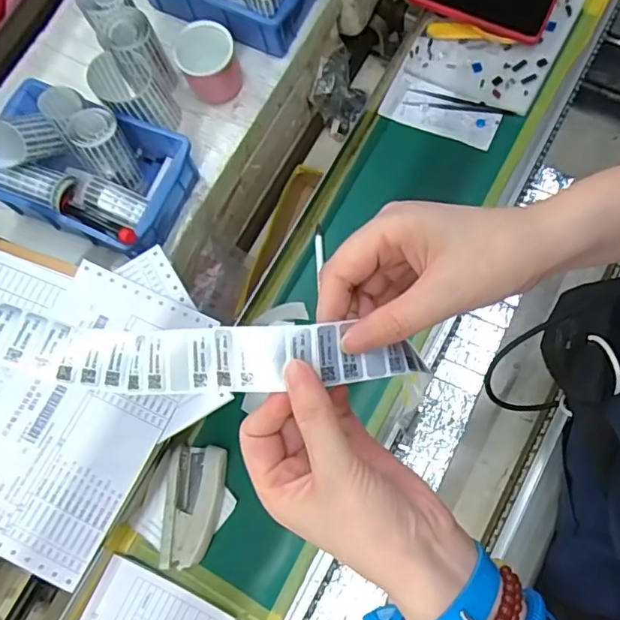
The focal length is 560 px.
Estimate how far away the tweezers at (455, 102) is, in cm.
64.5
